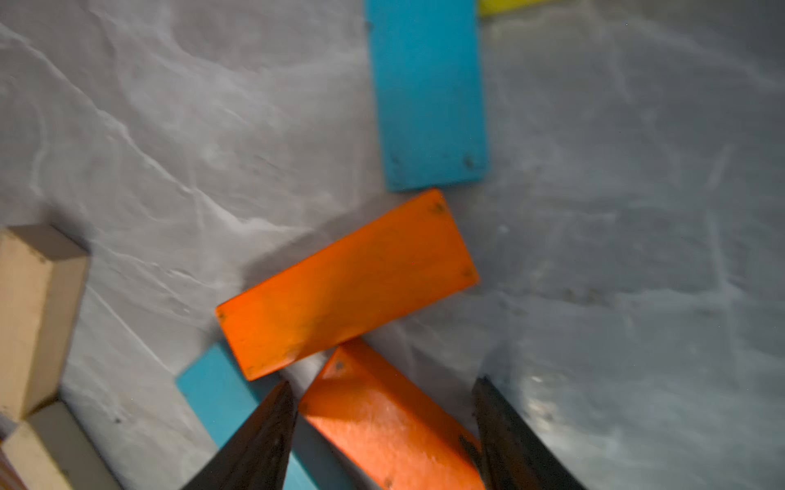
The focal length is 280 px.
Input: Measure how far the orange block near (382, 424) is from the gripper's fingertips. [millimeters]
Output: 8mm.
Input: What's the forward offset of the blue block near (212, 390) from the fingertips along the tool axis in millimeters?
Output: Approximately 8mm.
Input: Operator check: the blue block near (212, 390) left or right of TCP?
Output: Confirmed: left.
